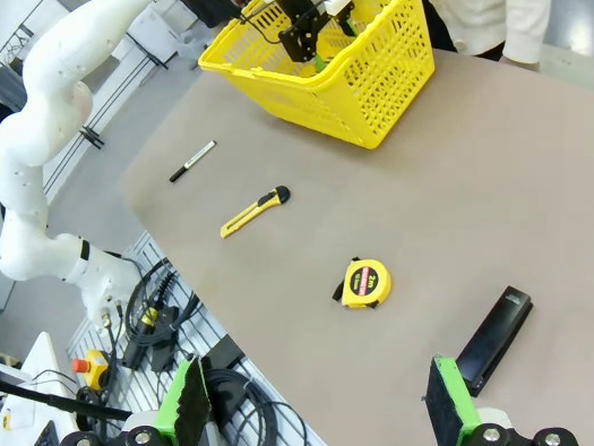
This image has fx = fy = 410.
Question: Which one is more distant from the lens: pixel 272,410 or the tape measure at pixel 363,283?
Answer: Pixel 272,410 is the farther one.

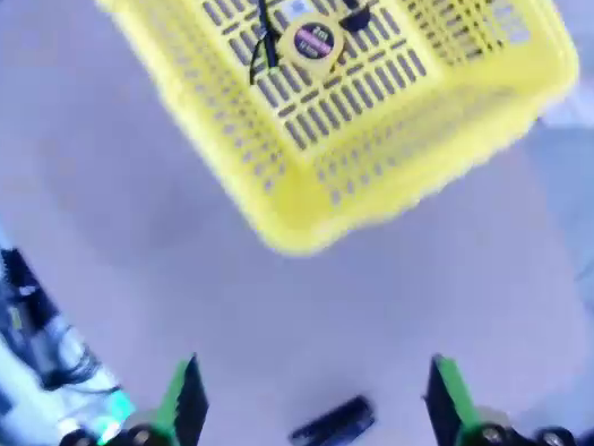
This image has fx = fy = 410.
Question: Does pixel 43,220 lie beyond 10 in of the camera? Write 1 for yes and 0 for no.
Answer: 1

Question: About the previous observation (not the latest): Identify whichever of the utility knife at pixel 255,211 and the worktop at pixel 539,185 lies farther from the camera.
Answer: The utility knife is the farther one.

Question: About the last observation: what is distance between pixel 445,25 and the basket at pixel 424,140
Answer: Close to 5.9 in.

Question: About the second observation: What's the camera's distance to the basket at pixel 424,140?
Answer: 10.8 in or so.

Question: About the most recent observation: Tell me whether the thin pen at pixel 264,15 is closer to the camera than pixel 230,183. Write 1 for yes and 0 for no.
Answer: 0

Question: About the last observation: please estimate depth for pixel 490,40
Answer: 11.4 in, roughly.

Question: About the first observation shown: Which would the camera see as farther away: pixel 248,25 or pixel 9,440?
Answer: It's pixel 9,440.

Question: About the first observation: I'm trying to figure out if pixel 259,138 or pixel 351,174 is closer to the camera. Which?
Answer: Pixel 351,174 is closer to the camera.

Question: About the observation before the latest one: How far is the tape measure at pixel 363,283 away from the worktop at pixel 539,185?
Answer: Around 10.1 in, point to point.

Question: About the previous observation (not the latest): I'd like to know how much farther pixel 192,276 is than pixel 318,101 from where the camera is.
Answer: by 7.1 in

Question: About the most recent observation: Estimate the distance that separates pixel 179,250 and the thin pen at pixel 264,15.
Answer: It comes to 10.6 in.

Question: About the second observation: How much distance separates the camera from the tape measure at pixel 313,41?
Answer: Maybe 15.0 in.

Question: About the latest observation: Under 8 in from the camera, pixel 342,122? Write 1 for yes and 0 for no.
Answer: 0

